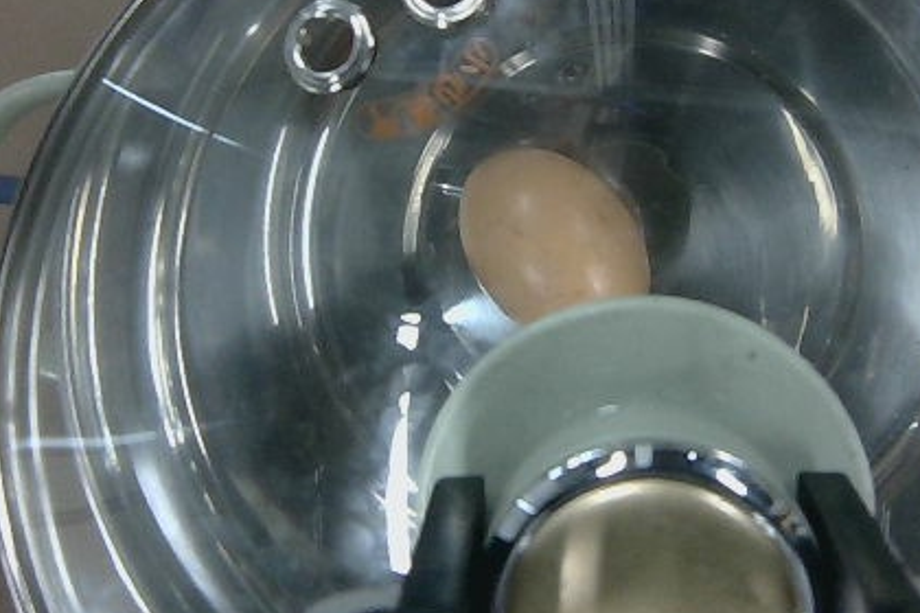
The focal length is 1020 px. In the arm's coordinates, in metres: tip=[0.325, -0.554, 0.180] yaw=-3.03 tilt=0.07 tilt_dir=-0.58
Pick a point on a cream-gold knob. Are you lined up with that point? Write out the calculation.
Cream-gold knob: at (647, 603)
Going straight down, the gripper lands at: (637, 530)
Error right in the picture ≈ 0.001 m
Error up in the picture ≈ 0.005 m (as if seen from straight overhead; perspective puts the point's pixel below the landing spot)
Picture right, in the arm's axes = (cos(yaw), sin(yaw)) = (cos(-3.03), sin(-3.03)) = (-0.994, -0.111)
Picture up, in the arm's axes = (-sin(yaw), cos(yaw)) = (0.111, -0.994)
Move = error right × picture right + error up × picture up = 0.001 × (-0.994, -0.111) + 0.005 × (0.111, -0.994) = (0.000, -0.005) m
Target = tip + move = (0.325, -0.554) + (0.000, -0.005) = (0.325, -0.559) m
Distance to move = √(0.000² + (-0.005)²) = 0.005 m
Lined up (within 0.02 m)? 0.005 < 0.02, so yes
